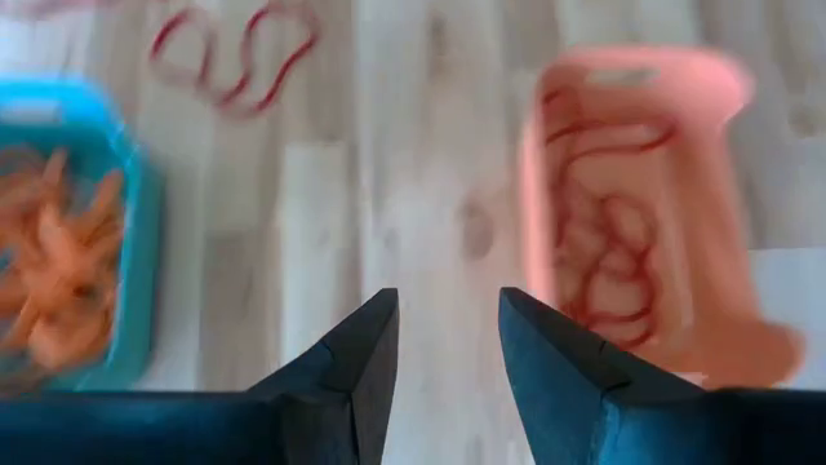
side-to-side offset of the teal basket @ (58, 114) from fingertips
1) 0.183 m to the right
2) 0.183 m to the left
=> 2
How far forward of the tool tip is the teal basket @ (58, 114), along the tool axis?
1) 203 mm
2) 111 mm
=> 2
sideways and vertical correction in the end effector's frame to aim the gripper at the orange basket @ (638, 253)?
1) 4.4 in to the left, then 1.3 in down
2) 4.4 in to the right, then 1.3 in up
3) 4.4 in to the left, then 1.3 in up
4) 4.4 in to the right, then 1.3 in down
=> 4
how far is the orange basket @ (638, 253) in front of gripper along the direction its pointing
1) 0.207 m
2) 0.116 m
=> 2
